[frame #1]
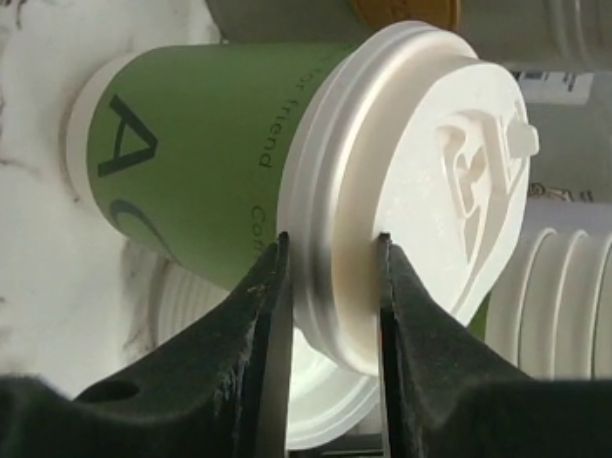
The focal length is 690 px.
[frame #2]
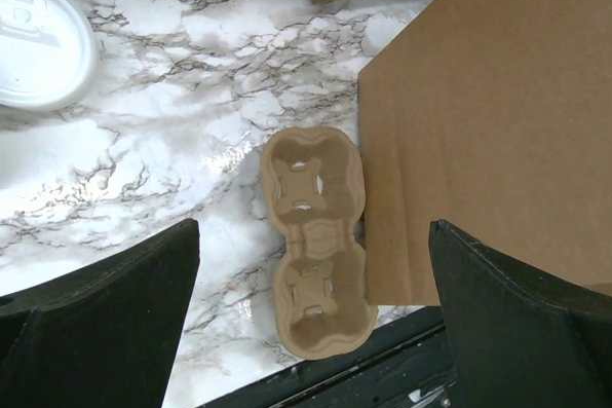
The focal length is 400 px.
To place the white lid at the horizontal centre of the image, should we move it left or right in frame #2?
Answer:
right
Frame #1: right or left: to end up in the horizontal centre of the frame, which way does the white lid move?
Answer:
left
